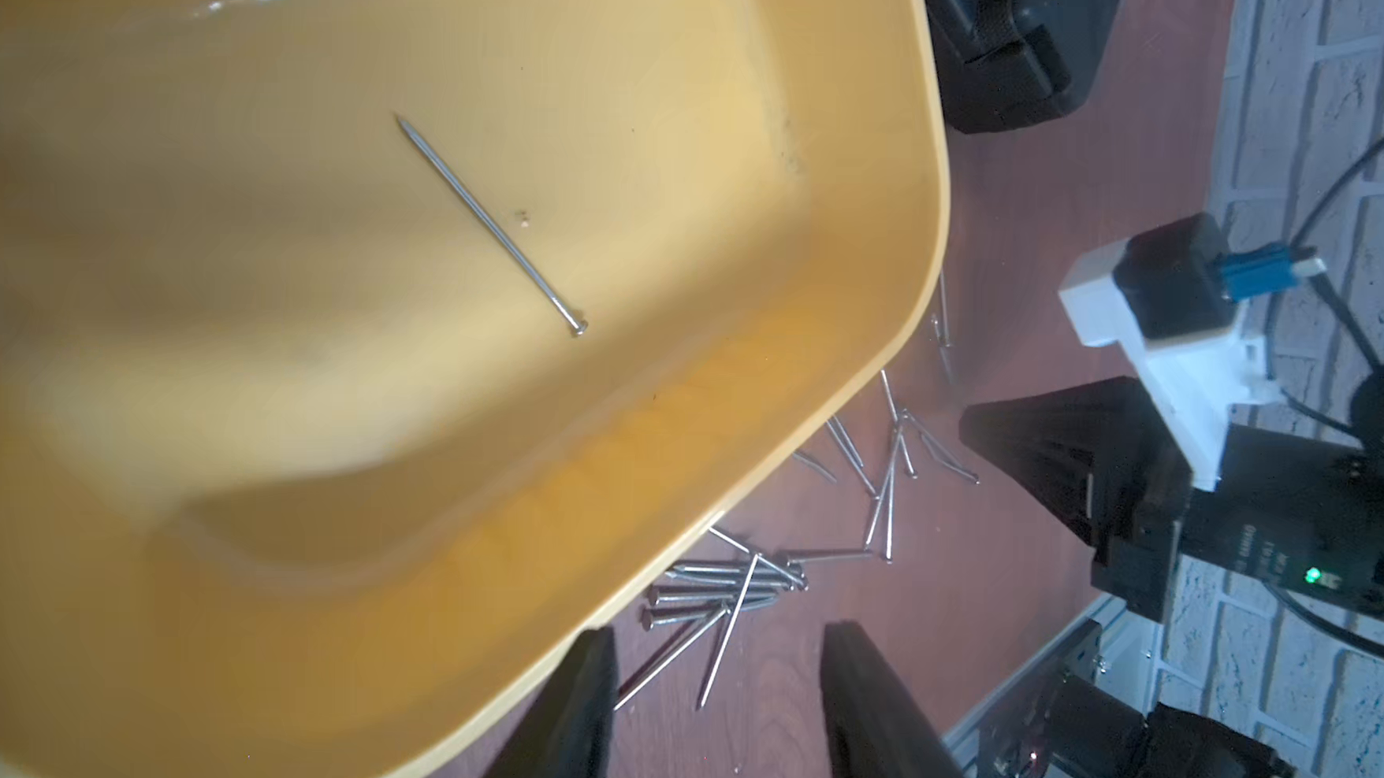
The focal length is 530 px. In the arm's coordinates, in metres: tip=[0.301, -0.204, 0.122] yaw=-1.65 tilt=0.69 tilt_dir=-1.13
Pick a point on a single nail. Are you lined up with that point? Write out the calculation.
Single nail: pixel (490, 229)
Going straight down, the gripper lands at: (567, 486)
Error right in the picture ≈ -0.013 m
Error up in the picture ≈ 0.072 m
Picture right, in the arm's axes = (cos(yaw), sin(yaw)) = (cos(-1.65), sin(-1.65)) = (-0.079, -0.997)
Picture up, in the arm's axes = (-sin(yaw), cos(yaw)) = (0.997, -0.079)
Move = error right × picture right + error up × picture up = -0.013 × (-0.079, -0.997) + 0.072 × (0.997, -0.079) = (0.073, 0.007) m
Goal = tip + move = (0.301, -0.204) + (0.073, 0.007) = (0.374, -0.197) m
Distance to move = √(0.073² + 0.007²) = 0.073 m
Lined up (within 0.02 m)? 0.073 ≥ 0.02, so no
